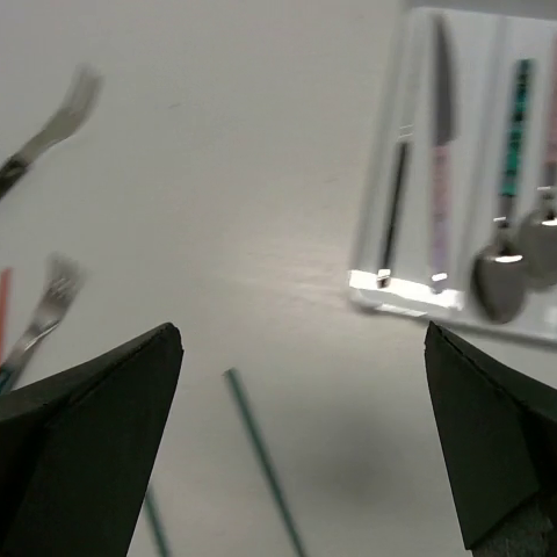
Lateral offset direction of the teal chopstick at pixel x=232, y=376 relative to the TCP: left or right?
left
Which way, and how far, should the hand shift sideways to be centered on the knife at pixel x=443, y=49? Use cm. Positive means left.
-10.5
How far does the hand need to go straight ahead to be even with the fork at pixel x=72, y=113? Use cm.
28.7
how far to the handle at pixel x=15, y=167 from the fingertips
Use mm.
377
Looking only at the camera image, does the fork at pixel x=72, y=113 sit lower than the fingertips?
no
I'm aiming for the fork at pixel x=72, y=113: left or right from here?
left
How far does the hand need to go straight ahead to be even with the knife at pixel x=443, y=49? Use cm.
30.4
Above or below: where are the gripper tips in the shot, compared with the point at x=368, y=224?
below
